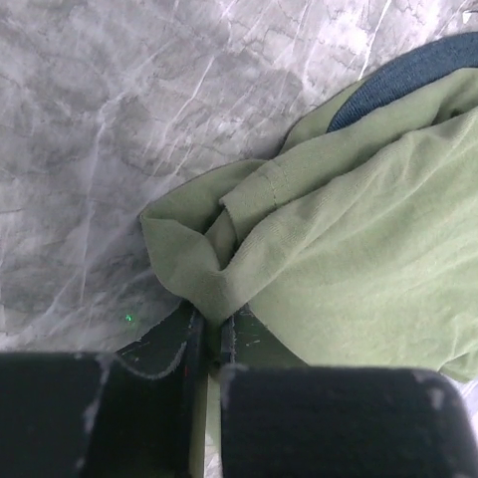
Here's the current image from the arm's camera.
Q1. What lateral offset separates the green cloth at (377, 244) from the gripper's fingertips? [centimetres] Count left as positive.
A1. -6.5

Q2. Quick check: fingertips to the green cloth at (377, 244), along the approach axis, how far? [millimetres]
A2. 21

